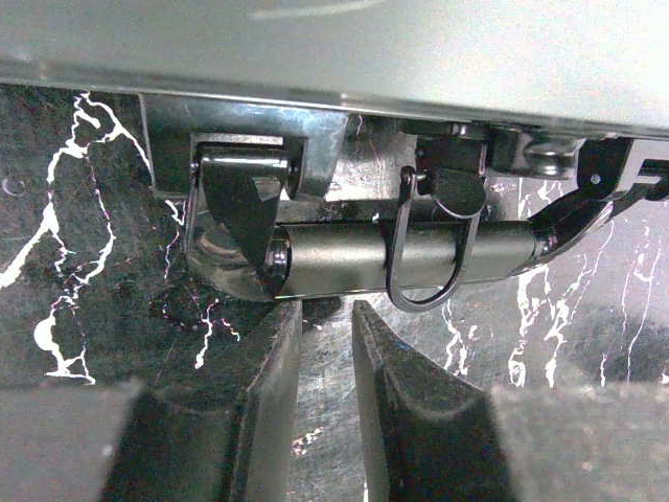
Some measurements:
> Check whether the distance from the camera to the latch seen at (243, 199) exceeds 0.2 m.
no
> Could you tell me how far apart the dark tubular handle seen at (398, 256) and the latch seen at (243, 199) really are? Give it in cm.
~5.5 cm
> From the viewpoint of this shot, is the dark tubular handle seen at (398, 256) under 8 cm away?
no
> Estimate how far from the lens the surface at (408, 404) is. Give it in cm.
~6.3 cm
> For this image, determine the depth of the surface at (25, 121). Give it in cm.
~10.7 cm
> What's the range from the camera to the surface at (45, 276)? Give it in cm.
~11.8 cm
